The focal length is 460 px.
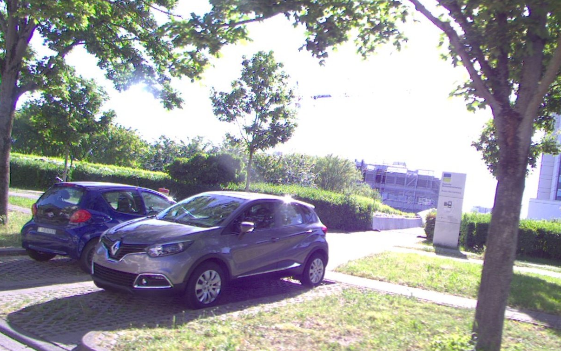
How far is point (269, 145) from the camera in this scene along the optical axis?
19642 millimetres

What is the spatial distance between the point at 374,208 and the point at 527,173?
26.7m

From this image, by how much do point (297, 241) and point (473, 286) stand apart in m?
4.05

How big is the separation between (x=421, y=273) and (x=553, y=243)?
36.9 feet

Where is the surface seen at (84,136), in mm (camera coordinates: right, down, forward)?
(-8991, -1679, 23123)

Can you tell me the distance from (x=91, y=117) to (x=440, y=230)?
18540mm

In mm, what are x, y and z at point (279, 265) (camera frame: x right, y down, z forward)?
(-8, 1393, 7352)

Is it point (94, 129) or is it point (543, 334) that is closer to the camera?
point (543, 334)

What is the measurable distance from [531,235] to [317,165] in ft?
120

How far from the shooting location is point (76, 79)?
2630cm

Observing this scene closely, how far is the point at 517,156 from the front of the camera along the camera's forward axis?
15.2ft

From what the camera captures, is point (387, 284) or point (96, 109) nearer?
point (387, 284)

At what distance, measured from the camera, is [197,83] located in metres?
6.33

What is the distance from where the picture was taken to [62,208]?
26.2 feet

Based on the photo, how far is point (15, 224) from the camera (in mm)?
12300

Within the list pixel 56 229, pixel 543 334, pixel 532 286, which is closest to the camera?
pixel 543 334

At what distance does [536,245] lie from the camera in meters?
21.9

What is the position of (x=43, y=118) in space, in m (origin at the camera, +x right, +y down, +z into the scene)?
(-10.70, -2.44, 23.06)

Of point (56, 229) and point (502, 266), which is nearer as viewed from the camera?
point (502, 266)

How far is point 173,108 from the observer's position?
12.8 m

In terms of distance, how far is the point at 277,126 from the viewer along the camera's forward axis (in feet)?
62.8

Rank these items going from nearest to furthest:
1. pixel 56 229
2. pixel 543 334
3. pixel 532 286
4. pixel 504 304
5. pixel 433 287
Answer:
pixel 504 304 → pixel 543 334 → pixel 56 229 → pixel 433 287 → pixel 532 286

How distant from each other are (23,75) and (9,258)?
5.13 metres
